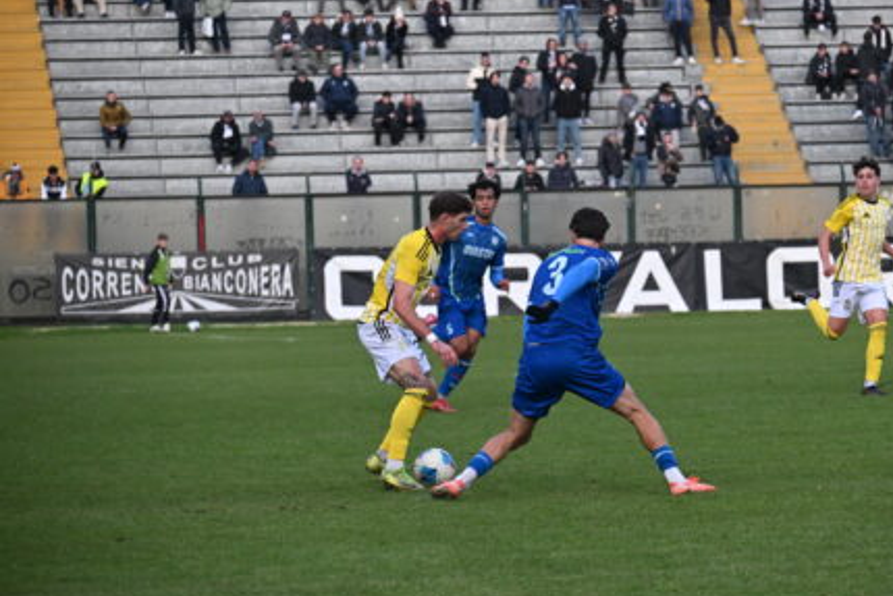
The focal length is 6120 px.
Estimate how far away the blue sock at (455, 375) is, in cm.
4380.0
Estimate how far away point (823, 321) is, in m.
45.340
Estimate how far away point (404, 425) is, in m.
32.740
